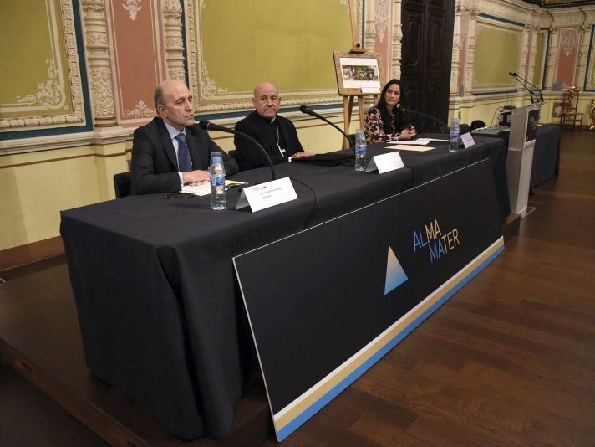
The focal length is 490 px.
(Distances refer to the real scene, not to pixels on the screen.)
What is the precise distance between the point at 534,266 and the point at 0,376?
2.96 m

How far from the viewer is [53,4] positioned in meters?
3.05

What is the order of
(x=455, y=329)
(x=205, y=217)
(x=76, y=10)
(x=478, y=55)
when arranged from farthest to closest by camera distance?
(x=478, y=55) > (x=76, y=10) > (x=455, y=329) > (x=205, y=217)

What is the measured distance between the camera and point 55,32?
3083mm

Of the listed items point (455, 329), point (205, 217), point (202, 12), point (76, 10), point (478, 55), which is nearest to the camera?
point (205, 217)

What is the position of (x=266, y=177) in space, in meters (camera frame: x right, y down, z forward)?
(-0.14, -0.21, 2.22)

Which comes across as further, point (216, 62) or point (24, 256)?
point (216, 62)

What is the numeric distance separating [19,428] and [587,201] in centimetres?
495

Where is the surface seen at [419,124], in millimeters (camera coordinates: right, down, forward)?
(1972, -1605, 7861)

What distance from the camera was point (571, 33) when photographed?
11.1m

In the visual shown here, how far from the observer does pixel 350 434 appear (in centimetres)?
164

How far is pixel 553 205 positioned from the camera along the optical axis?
15.0 feet

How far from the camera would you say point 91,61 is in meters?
3.25

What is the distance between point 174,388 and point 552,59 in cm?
1269

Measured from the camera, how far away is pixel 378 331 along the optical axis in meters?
2.04

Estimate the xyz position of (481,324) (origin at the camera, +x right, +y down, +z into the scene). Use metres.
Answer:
(0.90, 0.49, 2.37)

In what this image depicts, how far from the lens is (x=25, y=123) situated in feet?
10.0

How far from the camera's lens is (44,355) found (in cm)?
187

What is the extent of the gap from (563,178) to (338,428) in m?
5.24

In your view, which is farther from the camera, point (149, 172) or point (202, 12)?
point (202, 12)

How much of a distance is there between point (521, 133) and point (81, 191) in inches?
128

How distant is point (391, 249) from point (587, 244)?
2.20 meters

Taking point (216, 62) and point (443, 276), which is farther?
point (216, 62)
